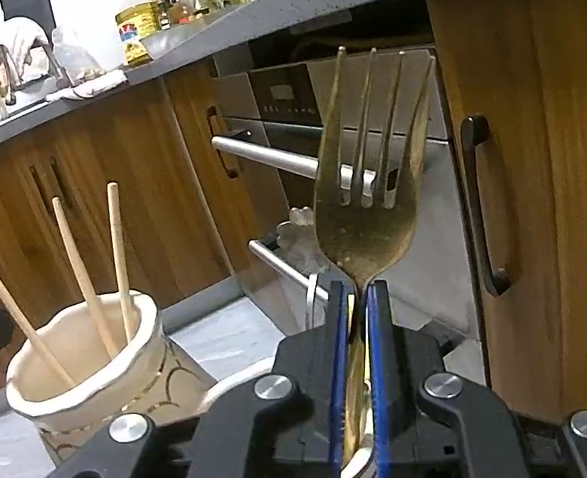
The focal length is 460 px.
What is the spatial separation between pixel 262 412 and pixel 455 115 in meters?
0.301

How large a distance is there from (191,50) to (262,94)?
8.65 inches

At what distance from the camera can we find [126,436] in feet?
0.235

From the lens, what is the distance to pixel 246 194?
0.924m

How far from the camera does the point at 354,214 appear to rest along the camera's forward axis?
151 mm

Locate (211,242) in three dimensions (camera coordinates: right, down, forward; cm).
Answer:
(-25.4, 1.3, 141.8)

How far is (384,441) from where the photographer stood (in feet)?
0.242

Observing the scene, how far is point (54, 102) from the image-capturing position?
1076 millimetres

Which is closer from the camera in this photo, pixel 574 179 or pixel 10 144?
pixel 574 179

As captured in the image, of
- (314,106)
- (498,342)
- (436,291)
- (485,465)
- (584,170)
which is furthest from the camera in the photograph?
(314,106)

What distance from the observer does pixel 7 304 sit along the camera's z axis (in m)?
0.195

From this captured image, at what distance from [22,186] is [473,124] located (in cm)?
120.2

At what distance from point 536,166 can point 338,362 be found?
0.814 ft

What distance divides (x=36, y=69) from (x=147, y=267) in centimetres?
83.1

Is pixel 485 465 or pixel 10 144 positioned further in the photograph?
pixel 10 144

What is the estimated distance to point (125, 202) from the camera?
1.262 meters

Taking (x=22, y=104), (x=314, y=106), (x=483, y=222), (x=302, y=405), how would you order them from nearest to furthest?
(x=302, y=405) < (x=483, y=222) < (x=314, y=106) < (x=22, y=104)

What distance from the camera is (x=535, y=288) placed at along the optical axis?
32.7 centimetres

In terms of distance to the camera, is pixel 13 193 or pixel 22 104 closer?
pixel 13 193

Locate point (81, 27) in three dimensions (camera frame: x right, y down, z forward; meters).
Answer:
(-0.829, -0.760, 1.492)

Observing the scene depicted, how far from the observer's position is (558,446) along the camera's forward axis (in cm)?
6.4

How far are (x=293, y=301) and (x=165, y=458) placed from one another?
0.923 metres

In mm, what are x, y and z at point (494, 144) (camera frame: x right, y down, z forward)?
(142, -65, 300)
